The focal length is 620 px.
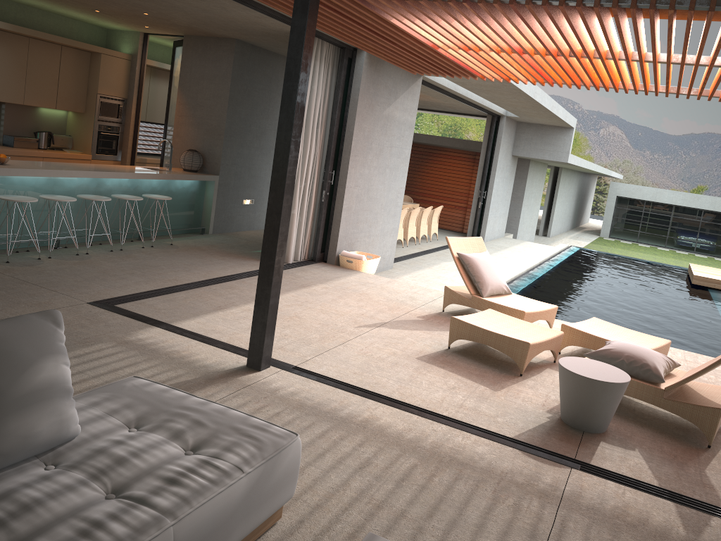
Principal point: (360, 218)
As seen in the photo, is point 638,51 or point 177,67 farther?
point 177,67

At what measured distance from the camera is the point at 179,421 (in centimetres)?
260

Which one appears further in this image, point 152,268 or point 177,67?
point 177,67

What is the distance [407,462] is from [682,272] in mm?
15047

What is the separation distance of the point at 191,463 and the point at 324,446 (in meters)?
1.24

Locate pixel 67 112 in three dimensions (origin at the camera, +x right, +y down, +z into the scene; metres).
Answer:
(-4.68, -1.69, 9.96)

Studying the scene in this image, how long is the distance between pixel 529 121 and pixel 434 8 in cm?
1232

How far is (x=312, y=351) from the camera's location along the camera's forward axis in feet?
16.3

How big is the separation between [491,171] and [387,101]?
24.1 ft

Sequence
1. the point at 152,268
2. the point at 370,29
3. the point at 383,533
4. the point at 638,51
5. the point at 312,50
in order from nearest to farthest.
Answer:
the point at 383,533
the point at 312,50
the point at 638,51
the point at 370,29
the point at 152,268

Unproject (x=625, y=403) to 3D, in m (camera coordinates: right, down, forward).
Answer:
(2.06, 1.44, 4.84)

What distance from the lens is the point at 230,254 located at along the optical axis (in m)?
8.19

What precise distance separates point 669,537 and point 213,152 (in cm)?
788

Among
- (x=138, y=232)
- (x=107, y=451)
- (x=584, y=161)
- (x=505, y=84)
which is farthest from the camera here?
(x=584, y=161)

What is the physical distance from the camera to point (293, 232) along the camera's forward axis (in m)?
8.14

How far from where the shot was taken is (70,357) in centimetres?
411

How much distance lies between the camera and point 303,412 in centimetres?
380

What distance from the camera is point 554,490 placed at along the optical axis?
3307 mm

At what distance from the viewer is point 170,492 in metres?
2.10

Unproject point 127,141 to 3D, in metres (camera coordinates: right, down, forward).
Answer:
(-3.82, -1.27, 10.23)

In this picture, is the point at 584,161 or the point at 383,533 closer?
the point at 383,533

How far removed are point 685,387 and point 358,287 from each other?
148 inches

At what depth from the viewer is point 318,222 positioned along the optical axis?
335 inches
